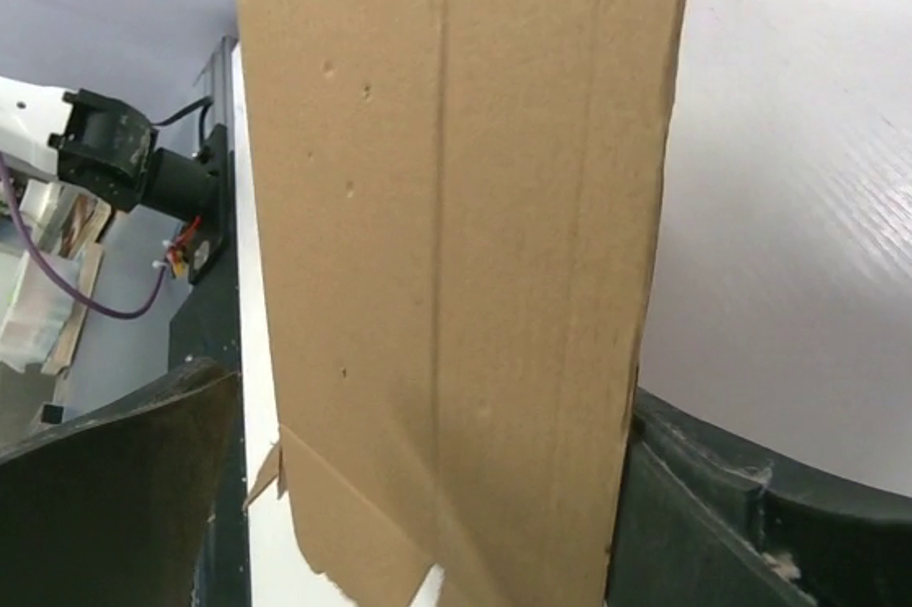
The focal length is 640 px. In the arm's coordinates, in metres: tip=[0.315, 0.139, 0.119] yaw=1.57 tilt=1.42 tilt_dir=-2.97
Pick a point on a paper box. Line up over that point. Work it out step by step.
Paper box: at (442, 204)
Spot straight below the gripper: (396, 377)
Gap right in the image ≈ 0.047 m
Gap up in the image ≈ 0.009 m
Image right, in the arm's axes = (cos(yaw), sin(yaw)) = (cos(1.57), sin(1.57)) = (0.001, 1.000)
Image up, in the arm's axes = (-sin(yaw), cos(yaw)) = (-1.000, 0.001)
Move = gap right * image right + gap up * image up = 0.047 * (0.001, 1.000) + 0.009 * (-1.000, 0.001) = (-0.009, 0.047) m
Target = tip + move = (0.315, 0.139) + (-0.009, 0.047) = (0.306, 0.186) m
Length of the move = sqrt((-0.009)^2 + 0.047^2) = 0.048 m
Lined up before the move (within 0.02 m)? 0.048 >= 0.02, so no
